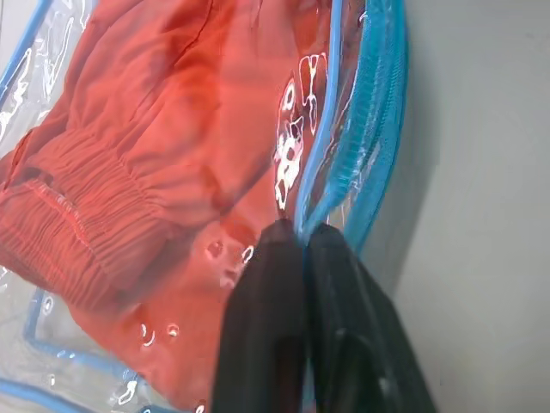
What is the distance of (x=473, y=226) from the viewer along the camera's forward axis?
0.13m

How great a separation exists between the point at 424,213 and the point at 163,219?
10.6cm

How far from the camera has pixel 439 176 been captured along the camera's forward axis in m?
0.14

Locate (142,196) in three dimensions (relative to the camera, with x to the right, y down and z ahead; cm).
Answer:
(-5.4, -0.5, 13.6)

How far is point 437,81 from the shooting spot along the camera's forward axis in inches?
5.99

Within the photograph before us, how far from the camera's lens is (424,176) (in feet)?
0.47

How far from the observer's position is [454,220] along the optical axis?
0.14 m

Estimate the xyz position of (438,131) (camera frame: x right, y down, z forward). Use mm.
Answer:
(71, -34, 147)

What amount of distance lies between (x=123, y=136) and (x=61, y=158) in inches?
1.39

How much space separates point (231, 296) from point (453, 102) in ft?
0.44

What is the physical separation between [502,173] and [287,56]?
0.10 metres

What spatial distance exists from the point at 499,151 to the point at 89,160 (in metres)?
0.17

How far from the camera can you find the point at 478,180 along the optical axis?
13.5 cm

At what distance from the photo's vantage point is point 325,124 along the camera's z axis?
0.09 m

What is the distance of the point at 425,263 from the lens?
5.33 inches

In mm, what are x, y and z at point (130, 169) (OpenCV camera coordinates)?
(-61, -16, 142)

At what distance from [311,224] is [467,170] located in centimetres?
9.0

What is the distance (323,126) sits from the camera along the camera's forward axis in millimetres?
93
